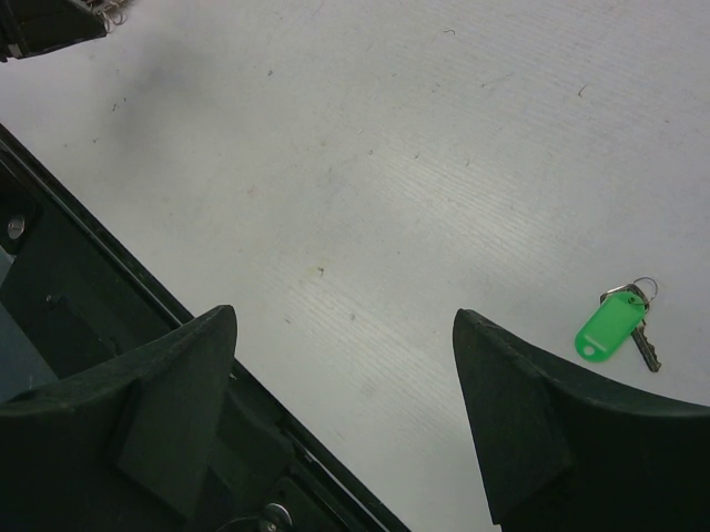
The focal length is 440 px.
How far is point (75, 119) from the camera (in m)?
0.496
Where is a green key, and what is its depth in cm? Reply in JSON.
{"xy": [607, 329], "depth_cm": 26.4}
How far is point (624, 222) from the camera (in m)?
0.271
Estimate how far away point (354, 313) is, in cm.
33.4
